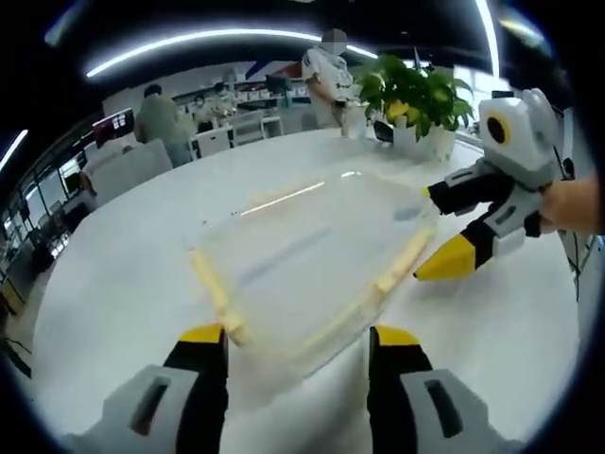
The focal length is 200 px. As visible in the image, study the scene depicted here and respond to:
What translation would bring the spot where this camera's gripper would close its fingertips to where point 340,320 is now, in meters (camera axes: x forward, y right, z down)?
(0.020, 0.035, 0.016)

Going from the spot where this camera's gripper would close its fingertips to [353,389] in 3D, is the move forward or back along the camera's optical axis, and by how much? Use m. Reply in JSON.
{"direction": "back", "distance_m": 0.026}

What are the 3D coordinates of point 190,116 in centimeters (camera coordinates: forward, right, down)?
(217.2, -155.2, -168.3)

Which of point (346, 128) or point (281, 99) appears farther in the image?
point (281, 99)

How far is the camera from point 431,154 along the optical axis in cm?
44.2

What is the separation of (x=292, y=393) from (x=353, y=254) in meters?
0.145

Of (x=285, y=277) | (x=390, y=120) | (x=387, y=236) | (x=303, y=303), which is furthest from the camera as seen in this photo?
(x=390, y=120)

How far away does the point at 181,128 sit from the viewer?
1639 mm

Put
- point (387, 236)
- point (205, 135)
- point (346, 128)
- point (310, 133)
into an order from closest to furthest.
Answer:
point (387, 236) < point (346, 128) < point (310, 133) < point (205, 135)

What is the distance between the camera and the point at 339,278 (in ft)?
0.590

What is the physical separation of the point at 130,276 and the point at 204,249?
12.3 centimetres

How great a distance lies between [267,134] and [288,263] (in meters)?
2.876

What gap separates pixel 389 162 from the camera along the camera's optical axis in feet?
1.479

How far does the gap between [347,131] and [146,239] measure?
2.441 ft

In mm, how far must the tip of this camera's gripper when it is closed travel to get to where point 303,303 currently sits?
38

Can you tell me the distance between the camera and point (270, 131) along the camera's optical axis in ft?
8.661

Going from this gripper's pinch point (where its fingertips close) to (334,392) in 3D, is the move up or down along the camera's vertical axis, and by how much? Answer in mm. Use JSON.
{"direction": "down", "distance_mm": 52}

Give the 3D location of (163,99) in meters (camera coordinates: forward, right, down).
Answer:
(1.319, -1.389, -1.377)

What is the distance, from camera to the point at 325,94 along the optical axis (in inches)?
40.98

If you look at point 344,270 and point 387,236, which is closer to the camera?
point 344,270

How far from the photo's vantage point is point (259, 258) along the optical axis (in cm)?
20.9

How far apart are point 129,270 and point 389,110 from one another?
0.601 meters

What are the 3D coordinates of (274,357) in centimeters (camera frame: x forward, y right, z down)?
(12.3, -1.8, 8.8)

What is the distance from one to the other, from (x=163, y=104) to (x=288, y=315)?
225.7 centimetres

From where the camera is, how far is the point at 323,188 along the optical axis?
0.337 meters

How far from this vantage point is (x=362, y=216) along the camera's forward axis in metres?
0.259

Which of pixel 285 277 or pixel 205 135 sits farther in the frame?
pixel 205 135
